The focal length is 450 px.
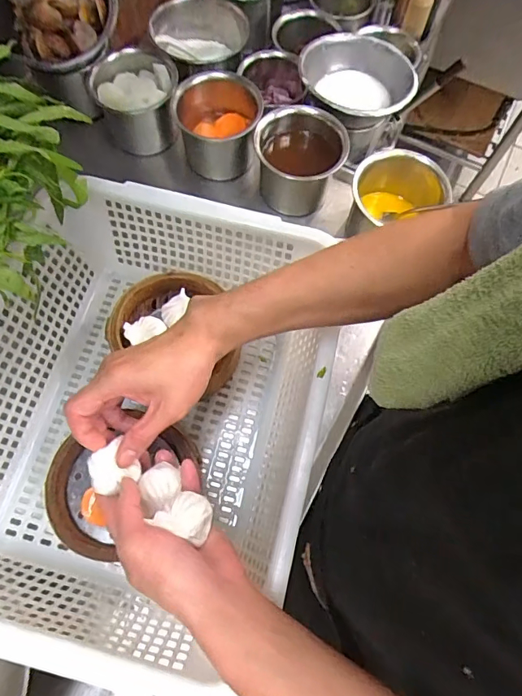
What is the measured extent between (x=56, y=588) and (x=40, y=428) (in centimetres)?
16.3

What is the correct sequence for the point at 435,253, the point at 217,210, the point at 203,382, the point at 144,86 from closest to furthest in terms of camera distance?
the point at 435,253 → the point at 203,382 → the point at 217,210 → the point at 144,86

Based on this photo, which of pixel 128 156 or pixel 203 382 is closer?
pixel 203 382

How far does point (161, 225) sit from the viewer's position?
0.502m

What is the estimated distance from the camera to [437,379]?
0.245m

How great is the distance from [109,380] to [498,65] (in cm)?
124.2

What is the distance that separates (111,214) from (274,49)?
394 mm

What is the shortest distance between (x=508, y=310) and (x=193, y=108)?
520mm

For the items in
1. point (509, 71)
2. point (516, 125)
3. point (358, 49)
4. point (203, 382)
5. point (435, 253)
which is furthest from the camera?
point (516, 125)

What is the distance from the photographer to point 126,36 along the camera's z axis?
848 mm

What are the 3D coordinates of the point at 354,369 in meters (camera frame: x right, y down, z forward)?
(0.112, 0.026, 0.543)

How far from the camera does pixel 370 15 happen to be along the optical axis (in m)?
0.778

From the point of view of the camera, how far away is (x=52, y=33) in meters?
0.533

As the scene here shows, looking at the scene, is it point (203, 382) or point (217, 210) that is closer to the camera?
point (203, 382)

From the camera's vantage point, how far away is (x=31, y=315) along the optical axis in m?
0.473

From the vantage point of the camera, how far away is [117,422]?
39.8cm

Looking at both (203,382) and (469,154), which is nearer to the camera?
(203,382)

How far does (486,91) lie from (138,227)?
112.0cm

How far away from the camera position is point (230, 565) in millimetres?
329

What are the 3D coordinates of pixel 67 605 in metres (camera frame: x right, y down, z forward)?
(-0.171, 0.228, 0.402)

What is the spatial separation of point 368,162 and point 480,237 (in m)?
0.271

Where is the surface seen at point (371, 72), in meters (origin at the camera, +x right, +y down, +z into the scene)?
(0.163, -0.405, 0.667)

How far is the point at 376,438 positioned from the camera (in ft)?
1.120
